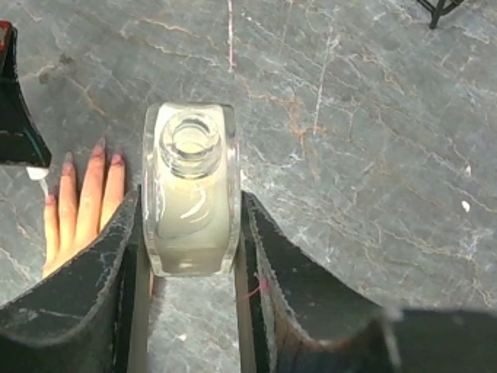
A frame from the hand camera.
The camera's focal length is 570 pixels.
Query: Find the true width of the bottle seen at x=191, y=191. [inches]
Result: Approximately 0.8in.
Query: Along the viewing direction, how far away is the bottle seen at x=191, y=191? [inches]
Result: Maybe 4.9in.
